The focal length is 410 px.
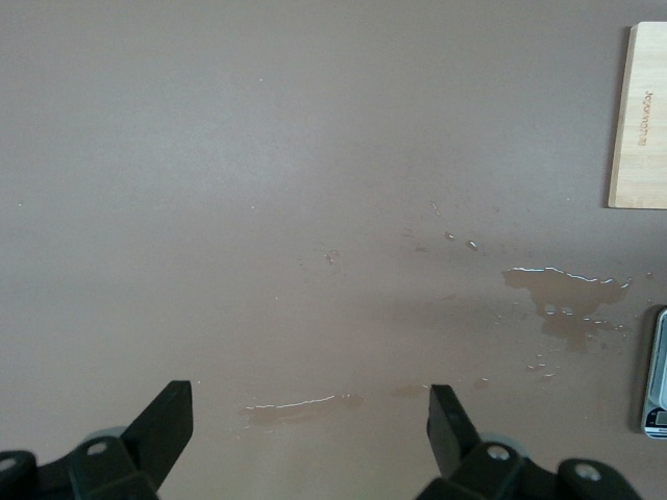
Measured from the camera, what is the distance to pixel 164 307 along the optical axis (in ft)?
1.998

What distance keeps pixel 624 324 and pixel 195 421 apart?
0.672 metres

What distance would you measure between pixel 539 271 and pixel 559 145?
7.05 inches

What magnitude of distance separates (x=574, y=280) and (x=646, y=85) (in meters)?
0.275

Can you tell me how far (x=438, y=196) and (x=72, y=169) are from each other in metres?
0.528

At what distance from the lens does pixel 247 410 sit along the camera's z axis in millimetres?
631

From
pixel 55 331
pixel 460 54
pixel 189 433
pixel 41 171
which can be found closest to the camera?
pixel 189 433

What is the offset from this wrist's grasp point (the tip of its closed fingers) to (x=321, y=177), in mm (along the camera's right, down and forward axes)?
(-11, -171, 409)

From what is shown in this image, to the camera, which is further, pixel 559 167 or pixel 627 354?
pixel 627 354

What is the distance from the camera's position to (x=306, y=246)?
58.9 cm

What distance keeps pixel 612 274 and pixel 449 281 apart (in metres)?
0.236

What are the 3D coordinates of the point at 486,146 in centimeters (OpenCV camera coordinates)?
(20.8, -15.1, 56.0)

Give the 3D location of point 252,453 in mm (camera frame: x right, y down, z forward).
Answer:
(-134, 319, 642)

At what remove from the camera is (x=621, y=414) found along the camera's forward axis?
615 mm

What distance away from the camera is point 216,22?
0.545 meters

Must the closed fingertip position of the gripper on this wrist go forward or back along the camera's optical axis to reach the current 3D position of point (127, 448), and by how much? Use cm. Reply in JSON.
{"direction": "back", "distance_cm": 5.1}

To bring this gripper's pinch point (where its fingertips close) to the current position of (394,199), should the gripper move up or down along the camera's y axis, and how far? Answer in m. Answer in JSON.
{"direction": "up", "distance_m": 0.140}

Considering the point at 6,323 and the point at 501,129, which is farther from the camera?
the point at 6,323

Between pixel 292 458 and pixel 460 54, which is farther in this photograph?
pixel 292 458

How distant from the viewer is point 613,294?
1.924ft

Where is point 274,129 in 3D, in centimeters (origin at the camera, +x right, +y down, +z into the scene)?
(-8.7, -17.5, 56.5)

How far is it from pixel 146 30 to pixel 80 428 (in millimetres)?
614

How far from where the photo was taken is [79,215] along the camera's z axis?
0.590 metres

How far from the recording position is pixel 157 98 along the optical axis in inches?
22.13

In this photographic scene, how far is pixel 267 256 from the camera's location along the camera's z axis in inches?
23.33

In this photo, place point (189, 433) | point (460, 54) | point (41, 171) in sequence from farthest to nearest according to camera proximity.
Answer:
1. point (41, 171)
2. point (460, 54)
3. point (189, 433)

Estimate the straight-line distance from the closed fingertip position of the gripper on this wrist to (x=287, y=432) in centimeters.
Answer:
52.3
